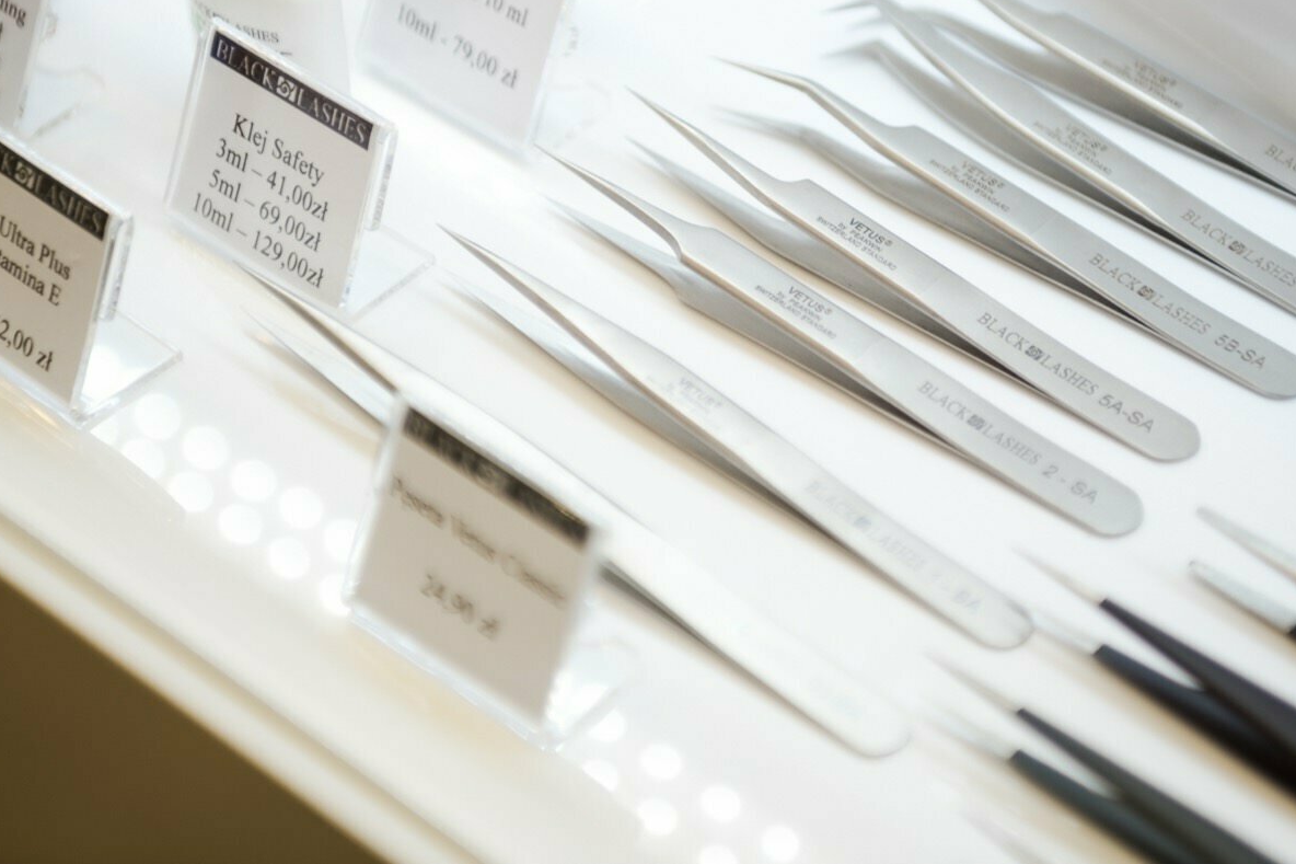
length the acrylic price card holder located at [484, 576] please
[a] 220 millimeters
[b] 46 millimeters
[c] 21 millimeters
[d] 101 millimeters
=> b
Give me the width of the acrylic price card holder located at [484, 576], please.
[a] 102 millimeters
[b] 31 millimeters
[c] 46 millimeters
[d] 68 millimeters
=> b
What depth would a depth sensor at the camera report for the silver tweezers located at [624, 541]?
[a] 363 millimeters
[b] 204 millimeters
=> a
